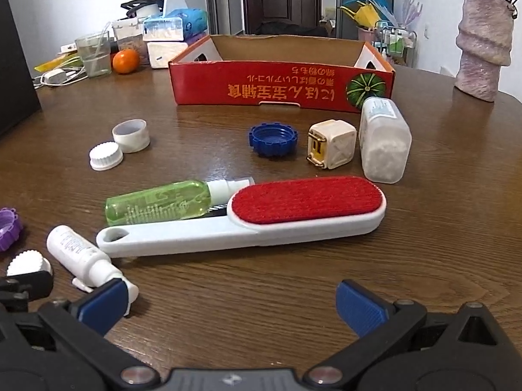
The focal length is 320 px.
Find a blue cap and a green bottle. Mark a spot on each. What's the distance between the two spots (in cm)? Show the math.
Blue cap: pixel (272, 139), depth ≈ 35.9 cm
Green bottle: pixel (164, 202), depth ≈ 25.7 cm
Gap across the image ≈ 12.5 cm
Depth gap = 35.9 - 25.7 = 10.2 cm
Distance = √(gap across the image² + depth gap²) = √(12.5² + 10.2²) = 16.1 cm
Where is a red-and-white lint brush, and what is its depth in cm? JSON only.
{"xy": [245, 221], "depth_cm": 23.6}
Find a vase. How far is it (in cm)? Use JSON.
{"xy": [484, 45], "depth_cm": 43.8}
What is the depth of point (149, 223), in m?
0.26
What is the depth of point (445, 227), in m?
0.25
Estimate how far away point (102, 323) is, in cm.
10.1
